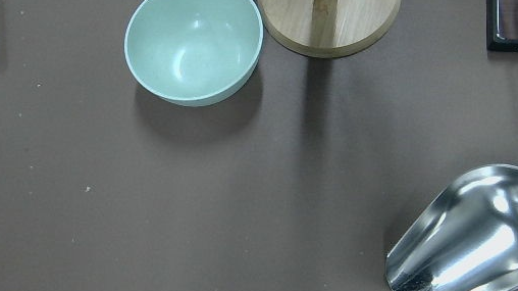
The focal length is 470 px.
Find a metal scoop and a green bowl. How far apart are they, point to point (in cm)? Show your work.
Metal scoop: pixel (494, 231), depth ≈ 39.8 cm
Green bowl: pixel (193, 40), depth ≈ 49.9 cm
Difference in the image plane ≈ 32.6 cm
Depth difference = 49.9 − 39.8 = 10.1 cm
Straight-line distance = √(difference in the image plane² + depth difference²) = √(32.6² + 10.1²) = 34.1 cm
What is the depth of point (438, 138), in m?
0.450
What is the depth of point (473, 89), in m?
0.459
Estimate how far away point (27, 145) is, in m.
0.502
